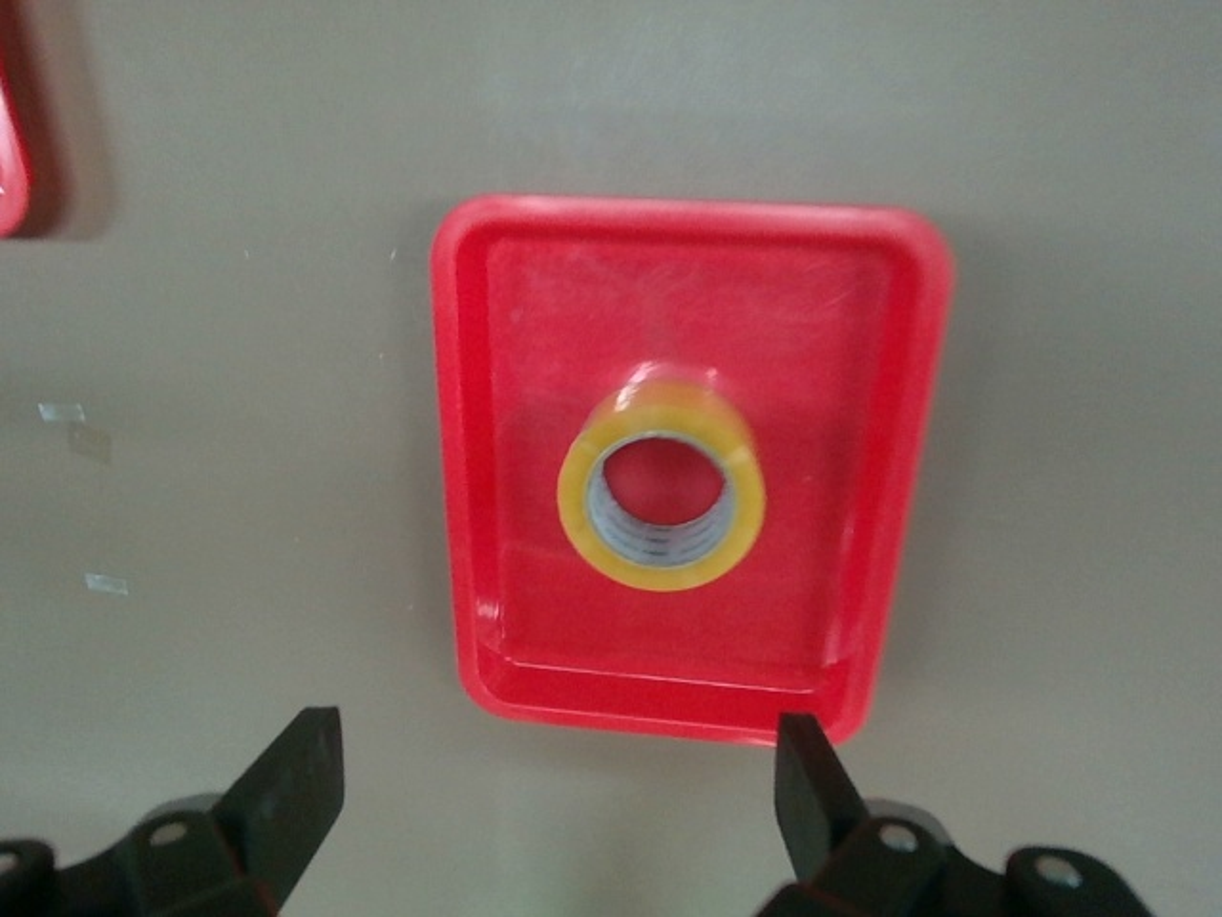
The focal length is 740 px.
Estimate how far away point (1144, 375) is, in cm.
39.2
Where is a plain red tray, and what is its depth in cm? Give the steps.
Pixel: (812, 306)
Edges: (446, 463), (912, 477)
Span in pixels = √((912 − 446)² + (477 − 463)²) = 466 px
Physical span ≈ 26.2 cm
Depth = focal length × physical span ÷ span in pixels = 740 × 26.2 ÷ 466 = 41.6 cm
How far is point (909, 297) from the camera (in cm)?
37.3
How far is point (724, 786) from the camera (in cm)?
53.5
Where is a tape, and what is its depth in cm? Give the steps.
Pixel: (642, 554)
Edges: (661, 381), (661, 591)
Span in pixels = 591 − 381 = 210 px
Physical span ≈ 11.8 cm
Depth = focal length × physical span ÷ span in pixels = 740 × 11.8 ÷ 210 = 41.6 cm
